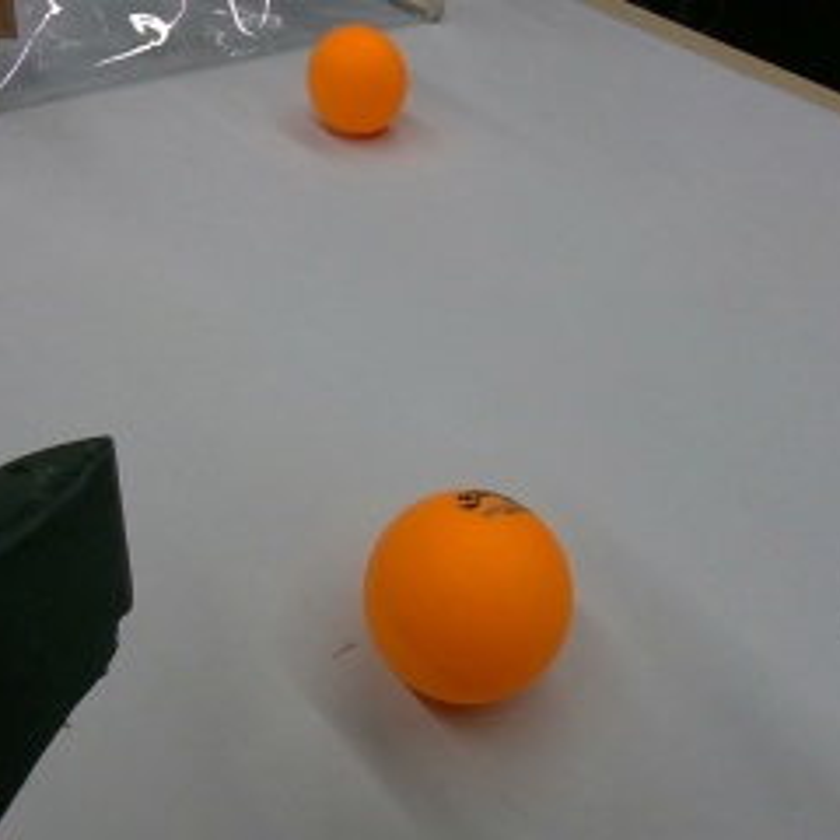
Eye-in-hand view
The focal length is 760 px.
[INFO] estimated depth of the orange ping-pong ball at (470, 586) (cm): 12.8
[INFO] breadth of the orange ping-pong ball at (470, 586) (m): 0.037
